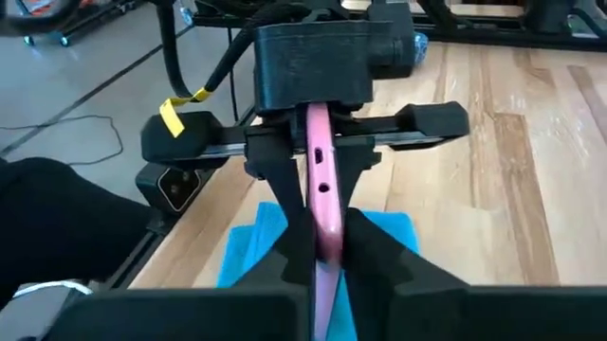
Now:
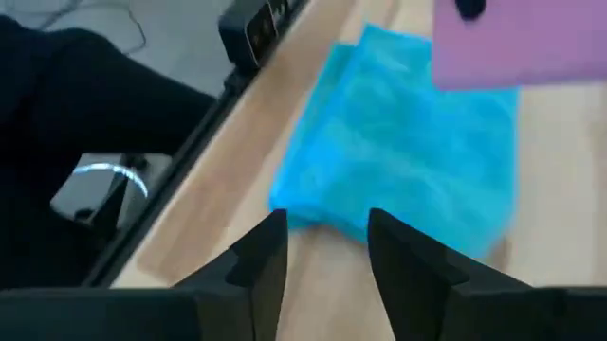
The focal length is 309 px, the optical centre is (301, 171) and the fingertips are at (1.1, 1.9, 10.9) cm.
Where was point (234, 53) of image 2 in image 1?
[153, 201]
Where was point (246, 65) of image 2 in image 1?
[165, 212]
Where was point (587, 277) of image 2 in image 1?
out of view
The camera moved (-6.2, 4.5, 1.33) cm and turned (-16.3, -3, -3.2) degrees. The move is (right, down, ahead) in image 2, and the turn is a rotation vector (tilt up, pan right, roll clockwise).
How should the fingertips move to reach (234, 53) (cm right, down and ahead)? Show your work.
Same point in image 1: (153, 201)
Lens distortion: small
With the camera's turn undone = (153, 201) rotated by (16.3, 3, 3.2) degrees = (171, 105)
Shift in x = 171 − 234 = -63 px
Pixels from centre = 171 − 301 = -130 px
Depth = (focal length × move right − pixels from centre × move ahead) / shift = (309 × (-6.2) − (-130) × 1.33) / (-63) = (-1915.8 − (-172.9)) / (-63) = -1742.9 / (-63) = 27.7 cm
Right of the camera = (x − centre x) × depth / focal length = (234 − 301) × 27.7 / 309 = -6.0 cm
Down from the camera = (y − centre y) × depth / focal length = (53 − 171) × 27.7 / 309 = -10.6 cm
From the fingertips = (right, down, depth) − fingertips = (-6.0, -10.6, 27.7) − (1.1, 1.9, 10.9) = (-7.1, -12.5, 16.8) cm
Would the fingertips close on that exact spot? no
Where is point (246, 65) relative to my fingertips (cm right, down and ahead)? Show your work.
Same point in image 1: (165, 212)
Lens distortion: small
With the camera's turn undone = (165, 212) rotated by (16.3, 3, 3.2) degrees = (184, 116)
Shift in x = 184 − 246 = -62 px
Pixels from centre = 184 − 301 = -117 px
Depth = (focal length × move right − pixels from centre × move ahead) / shift = (309 × (-6.2) − (-117) × 1.33) / (-62) = (-1915.8 − (-155.61)) / (-62) = -1760.19 / (-62) = 28.4 cm
Right of the camera = (x − centre x) × depth / focal length = (246 − 301) × 28.4 / 309 = -5.1 cm
Down from the camera = (y − centre y) × depth / focal length = (65 − 171) × 28.4 / 309 = -9.7 cm
From the fingertips = (right, down, depth) − fingertips = (-5.1, -9.7, 28.4) − (1.1, 1.9, 10.9) = (-6.2, -11.6, 17.5) cm
Would the fingertips close on that exact spot? no
